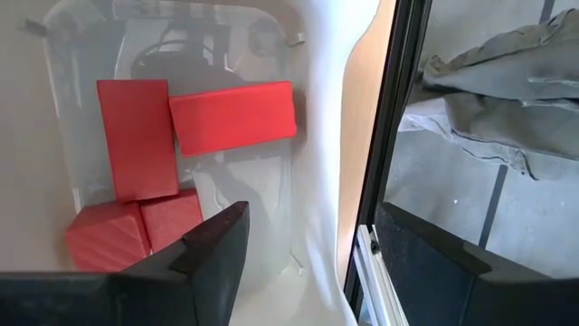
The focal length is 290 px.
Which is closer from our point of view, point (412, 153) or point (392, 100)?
point (392, 100)

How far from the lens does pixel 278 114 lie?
6.23 inches

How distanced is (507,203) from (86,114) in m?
2.046

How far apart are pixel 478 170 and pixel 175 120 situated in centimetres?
172.9

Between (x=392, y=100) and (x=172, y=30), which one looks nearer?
(x=172, y=30)

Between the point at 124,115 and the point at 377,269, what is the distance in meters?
0.207

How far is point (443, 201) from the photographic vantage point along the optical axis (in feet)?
4.881

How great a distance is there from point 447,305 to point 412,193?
4.705 ft

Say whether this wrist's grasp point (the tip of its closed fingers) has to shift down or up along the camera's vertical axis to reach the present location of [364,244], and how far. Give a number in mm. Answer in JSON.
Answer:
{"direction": "down", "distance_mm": 45}

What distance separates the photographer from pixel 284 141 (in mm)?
195

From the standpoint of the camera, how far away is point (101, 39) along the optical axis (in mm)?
149

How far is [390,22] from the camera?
20.6cm

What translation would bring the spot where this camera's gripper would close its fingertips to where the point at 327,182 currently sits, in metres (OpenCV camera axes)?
(0.011, -0.009, 0.063)

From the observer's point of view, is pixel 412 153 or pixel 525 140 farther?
pixel 412 153

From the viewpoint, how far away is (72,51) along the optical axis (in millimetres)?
146

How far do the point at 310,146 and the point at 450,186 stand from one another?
1517 mm

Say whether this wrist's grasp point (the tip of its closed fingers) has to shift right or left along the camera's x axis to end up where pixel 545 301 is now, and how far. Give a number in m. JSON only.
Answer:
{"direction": "right", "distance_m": 0.029}

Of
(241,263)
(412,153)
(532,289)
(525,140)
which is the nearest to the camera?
(532,289)

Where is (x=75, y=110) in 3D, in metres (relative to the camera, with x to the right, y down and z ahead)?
(-0.114, -0.029, 0.153)

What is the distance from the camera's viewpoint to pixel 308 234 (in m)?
0.198

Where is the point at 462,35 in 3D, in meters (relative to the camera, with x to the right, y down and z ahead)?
(0.762, -0.577, 1.290)

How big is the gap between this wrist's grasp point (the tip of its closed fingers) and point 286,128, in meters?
0.067

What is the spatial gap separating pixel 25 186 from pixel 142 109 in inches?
3.05

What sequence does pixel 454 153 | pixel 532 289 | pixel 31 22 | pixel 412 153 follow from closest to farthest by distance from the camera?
pixel 532 289 → pixel 31 22 → pixel 412 153 → pixel 454 153

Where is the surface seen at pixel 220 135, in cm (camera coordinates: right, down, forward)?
(-3.7, -1.6, 15.1)

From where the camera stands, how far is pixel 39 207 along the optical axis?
158 millimetres

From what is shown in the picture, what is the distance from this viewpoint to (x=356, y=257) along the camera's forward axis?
9.63 inches
